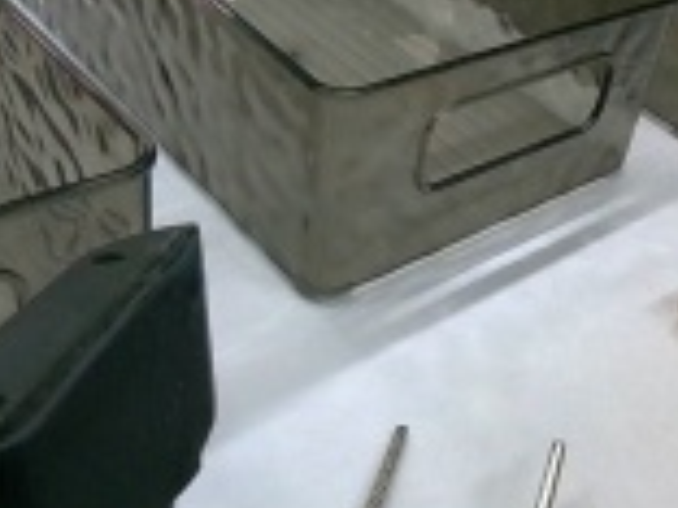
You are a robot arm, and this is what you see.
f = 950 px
estimated depth of the surface at column 171, row 175 - 34.0 cm
more remote of the surface at column 554, row 167 and the surface at column 384, row 340 - the surface at column 554, row 167
measured depth of the surface at column 671, row 471 - 25.3 cm
